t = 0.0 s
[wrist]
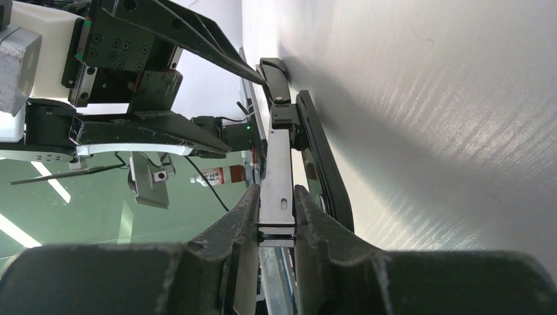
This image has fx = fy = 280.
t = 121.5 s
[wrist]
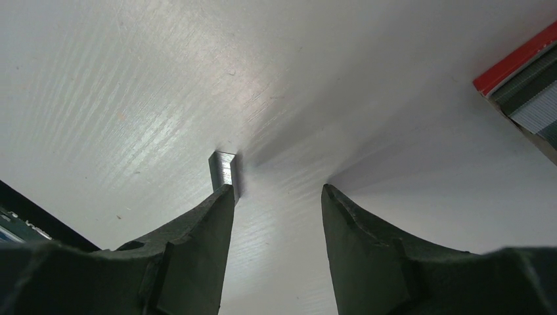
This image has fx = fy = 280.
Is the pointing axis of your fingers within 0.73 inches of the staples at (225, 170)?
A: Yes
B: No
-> B
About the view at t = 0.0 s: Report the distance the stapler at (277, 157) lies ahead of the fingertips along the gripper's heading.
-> 0.8 inches
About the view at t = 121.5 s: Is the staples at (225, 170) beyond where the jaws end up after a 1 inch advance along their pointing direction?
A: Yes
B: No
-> B
